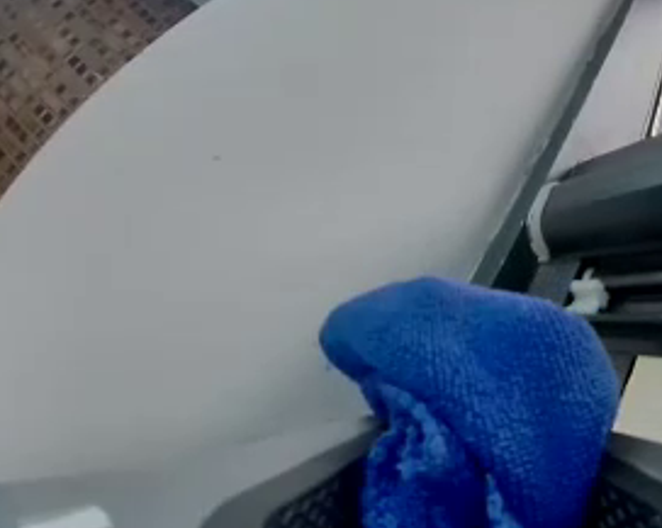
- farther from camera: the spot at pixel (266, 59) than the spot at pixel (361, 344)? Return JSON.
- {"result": true}
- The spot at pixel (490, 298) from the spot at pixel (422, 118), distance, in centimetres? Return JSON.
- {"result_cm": 23.1}
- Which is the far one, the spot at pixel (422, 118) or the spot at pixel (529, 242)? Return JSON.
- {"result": "spot at pixel (422, 118)"}
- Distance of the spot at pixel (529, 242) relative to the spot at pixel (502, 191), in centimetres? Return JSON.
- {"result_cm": 6.7}
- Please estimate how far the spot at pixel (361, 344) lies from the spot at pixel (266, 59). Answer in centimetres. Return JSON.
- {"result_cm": 23.6}
